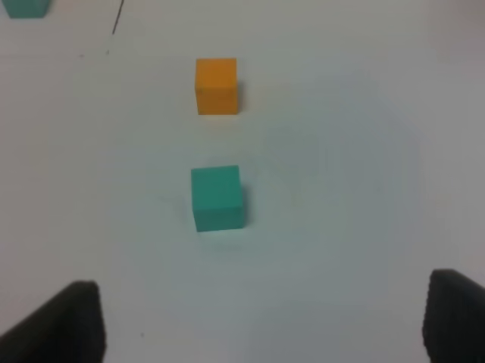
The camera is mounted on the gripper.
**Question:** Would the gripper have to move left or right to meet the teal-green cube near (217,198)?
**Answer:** left

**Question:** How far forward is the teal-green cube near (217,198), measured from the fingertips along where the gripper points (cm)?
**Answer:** 23.7 centimeters

